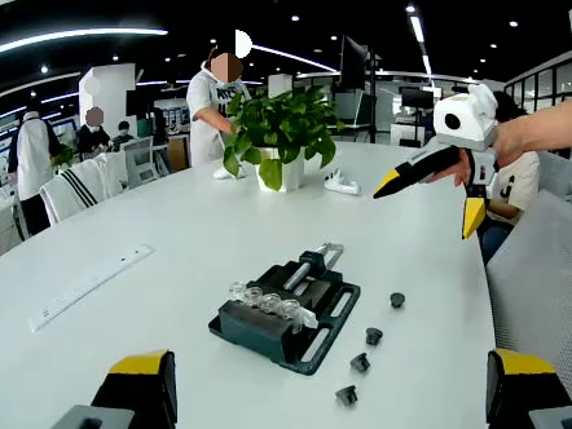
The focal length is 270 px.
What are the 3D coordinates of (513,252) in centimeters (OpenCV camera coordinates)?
(33.1, 5.0, 29.7)

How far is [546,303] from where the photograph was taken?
7.52 inches

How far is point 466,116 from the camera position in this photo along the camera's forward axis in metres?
0.255

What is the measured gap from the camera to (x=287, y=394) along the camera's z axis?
0.673ft

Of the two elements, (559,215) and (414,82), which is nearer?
(559,215)

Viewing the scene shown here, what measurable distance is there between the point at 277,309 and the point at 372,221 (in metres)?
0.366

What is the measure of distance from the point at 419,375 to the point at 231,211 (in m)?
0.553

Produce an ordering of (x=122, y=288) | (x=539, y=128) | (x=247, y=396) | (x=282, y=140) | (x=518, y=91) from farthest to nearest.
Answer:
(x=518, y=91) > (x=282, y=140) > (x=122, y=288) > (x=539, y=128) > (x=247, y=396)

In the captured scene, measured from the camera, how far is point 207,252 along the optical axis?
0.469 metres

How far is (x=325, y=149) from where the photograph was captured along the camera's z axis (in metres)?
0.741

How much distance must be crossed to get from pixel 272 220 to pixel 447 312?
0.399 metres

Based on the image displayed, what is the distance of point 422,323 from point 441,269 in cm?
13.7

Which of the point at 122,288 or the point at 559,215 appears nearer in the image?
the point at 559,215

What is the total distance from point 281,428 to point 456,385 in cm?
16.5

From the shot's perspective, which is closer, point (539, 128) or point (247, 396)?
point (247, 396)

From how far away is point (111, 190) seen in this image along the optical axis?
0.953 m

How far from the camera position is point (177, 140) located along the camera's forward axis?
446.9 cm

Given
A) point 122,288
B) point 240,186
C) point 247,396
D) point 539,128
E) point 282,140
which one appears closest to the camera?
point 247,396

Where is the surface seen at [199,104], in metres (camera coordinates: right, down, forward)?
(-0.496, -0.620, 1.398)

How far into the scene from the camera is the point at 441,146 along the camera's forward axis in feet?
1.034

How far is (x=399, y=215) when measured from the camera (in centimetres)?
58.2

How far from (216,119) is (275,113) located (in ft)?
2.716

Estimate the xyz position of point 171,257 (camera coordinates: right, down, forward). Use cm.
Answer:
(-21.0, 7.4, 46.2)
